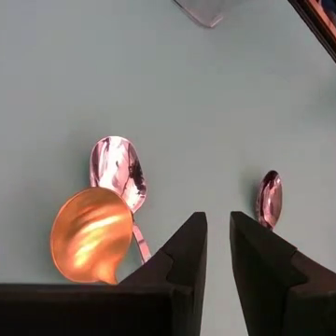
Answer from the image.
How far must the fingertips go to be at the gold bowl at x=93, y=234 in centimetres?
Around 7.3 centimetres to the gold bowl at x=93, y=234.
